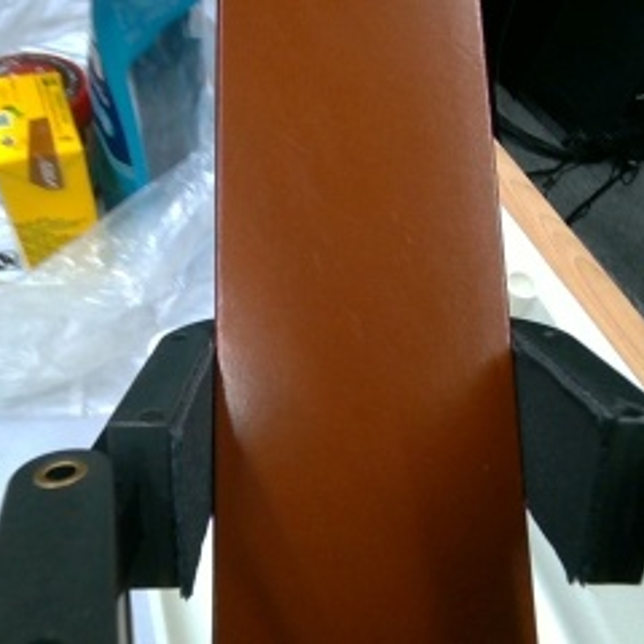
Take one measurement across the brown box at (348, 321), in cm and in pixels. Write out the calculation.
Physical size ≈ 4.4 cm
Endpoints: (218, 321), (508, 321)
Apparent size = 508 − 218 = 290 px
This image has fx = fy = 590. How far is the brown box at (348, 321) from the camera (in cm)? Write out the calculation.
Distance = focal length × physical size ÷ apparent size = 590 × 4.4 ÷ 290 = 9.0 cm
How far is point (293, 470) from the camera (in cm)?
8.4
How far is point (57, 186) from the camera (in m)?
0.275
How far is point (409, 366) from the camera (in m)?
0.087
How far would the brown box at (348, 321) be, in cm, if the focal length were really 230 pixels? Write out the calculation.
Distance = focal length × physical size ÷ apparent size = 230 × 4.4 ÷ 290 = 3.5 cm
